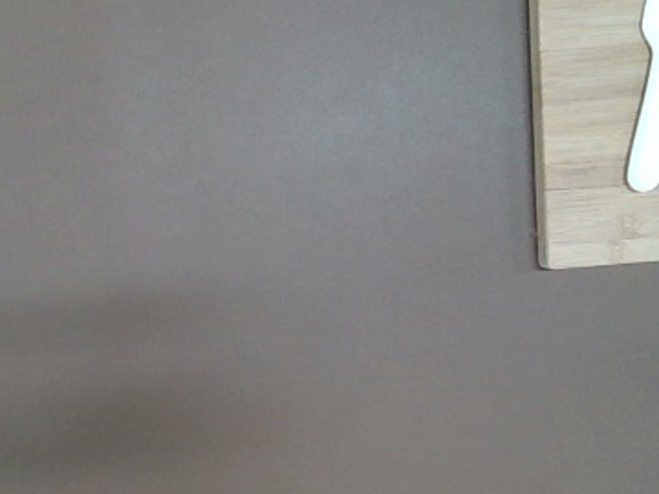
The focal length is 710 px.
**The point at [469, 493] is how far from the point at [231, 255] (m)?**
Estimated: 0.252 meters.

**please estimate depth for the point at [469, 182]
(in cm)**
That's 52.0 centimeters.

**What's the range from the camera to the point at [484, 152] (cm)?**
Depth: 51.9 centimeters.

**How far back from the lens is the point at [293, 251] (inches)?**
About 19.9 inches from the camera.

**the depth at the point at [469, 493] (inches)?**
Roughly 21.1 inches.

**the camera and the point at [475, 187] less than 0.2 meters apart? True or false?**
false

